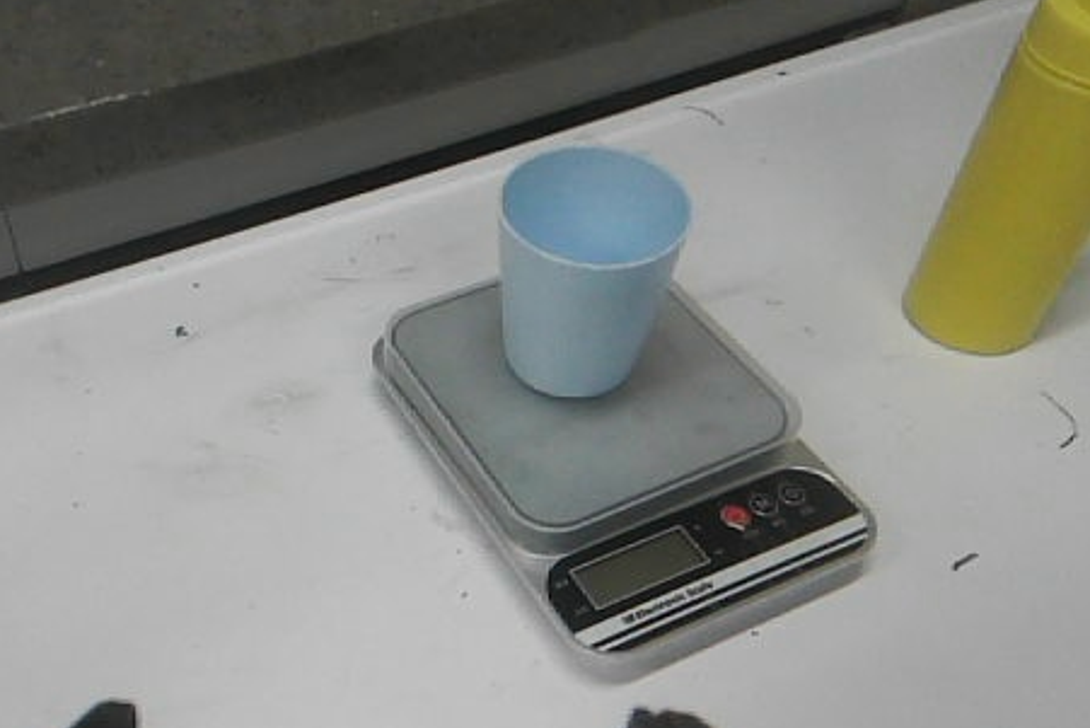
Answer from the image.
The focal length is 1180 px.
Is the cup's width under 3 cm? no
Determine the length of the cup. 9.9 cm
